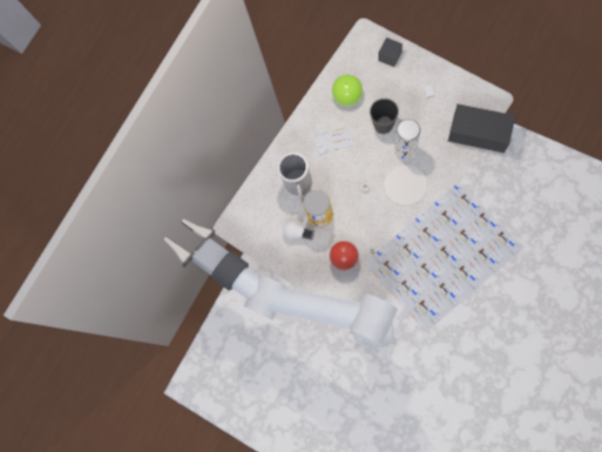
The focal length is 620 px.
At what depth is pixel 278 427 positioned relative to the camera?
4.575 feet

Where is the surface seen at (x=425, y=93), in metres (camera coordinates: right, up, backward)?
(0.307, 0.327, -1.543)

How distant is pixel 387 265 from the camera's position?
57.20 inches

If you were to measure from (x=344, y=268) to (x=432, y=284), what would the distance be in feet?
0.674

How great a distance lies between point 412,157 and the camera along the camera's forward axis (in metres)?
1.499

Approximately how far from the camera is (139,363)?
2.411m

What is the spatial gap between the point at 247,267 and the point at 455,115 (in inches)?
23.64

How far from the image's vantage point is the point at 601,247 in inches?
55.56

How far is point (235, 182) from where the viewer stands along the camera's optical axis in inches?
88.34

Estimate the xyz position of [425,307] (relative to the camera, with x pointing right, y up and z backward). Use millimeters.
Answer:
(282, -183, -1421)

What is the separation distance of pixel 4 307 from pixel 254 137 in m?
1.270

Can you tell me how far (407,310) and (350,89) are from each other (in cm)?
53.8

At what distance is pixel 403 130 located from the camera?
1.386m

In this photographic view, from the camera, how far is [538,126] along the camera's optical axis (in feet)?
8.073

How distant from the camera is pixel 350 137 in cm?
153.8

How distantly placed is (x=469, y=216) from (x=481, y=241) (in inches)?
2.49

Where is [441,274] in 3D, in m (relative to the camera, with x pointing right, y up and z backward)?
(0.322, -0.110, -1.435)
